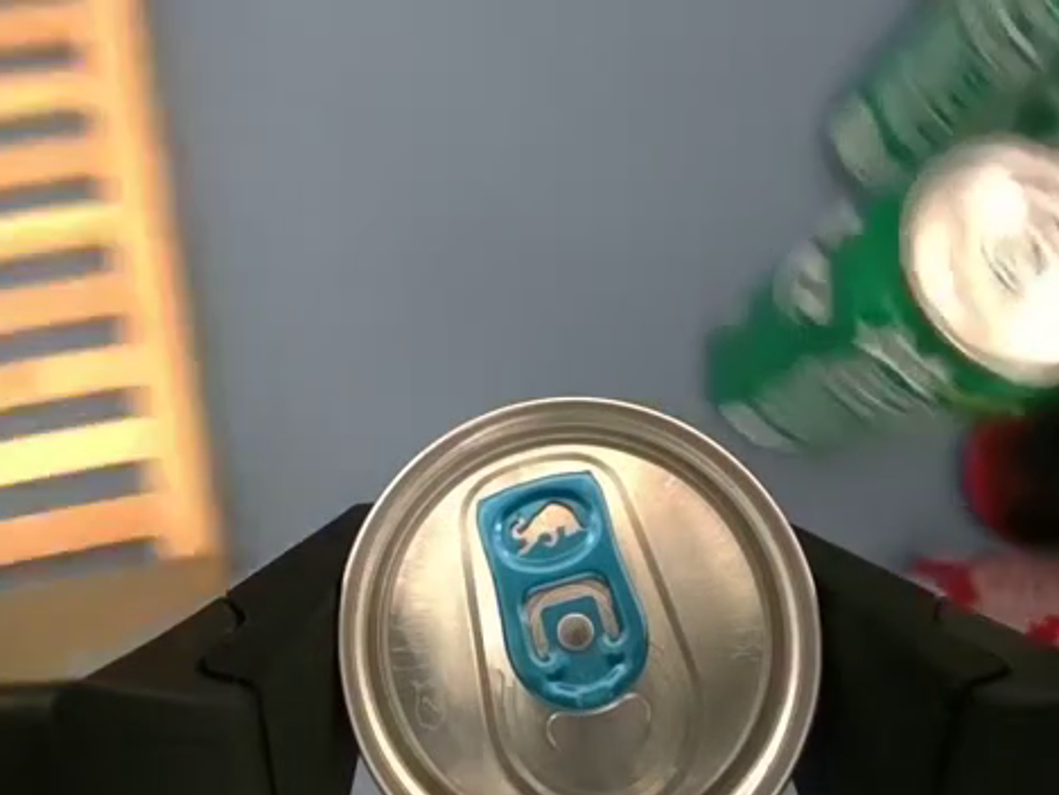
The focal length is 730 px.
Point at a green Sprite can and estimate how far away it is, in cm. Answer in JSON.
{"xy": [951, 303], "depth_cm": 16.2}
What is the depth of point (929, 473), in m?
0.28
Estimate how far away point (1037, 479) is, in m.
0.24
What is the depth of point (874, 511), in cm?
27.9
